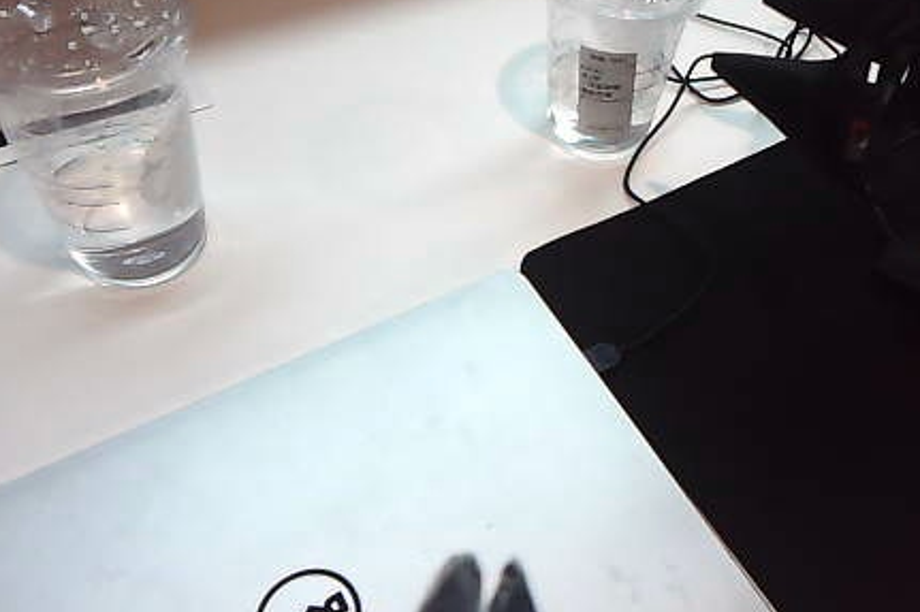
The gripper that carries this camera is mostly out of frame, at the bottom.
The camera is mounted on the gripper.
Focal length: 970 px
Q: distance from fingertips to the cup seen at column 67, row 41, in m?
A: 0.385
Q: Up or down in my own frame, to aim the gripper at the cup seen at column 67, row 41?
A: down
